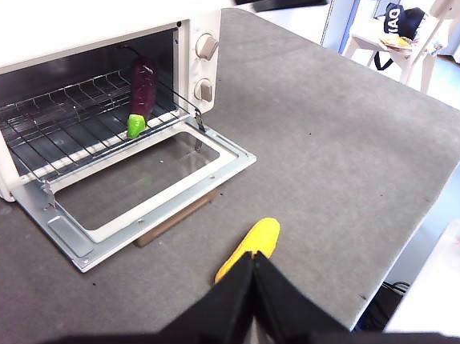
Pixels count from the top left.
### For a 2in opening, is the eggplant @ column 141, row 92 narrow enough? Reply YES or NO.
YES

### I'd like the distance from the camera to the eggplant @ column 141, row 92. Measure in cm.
54.2cm

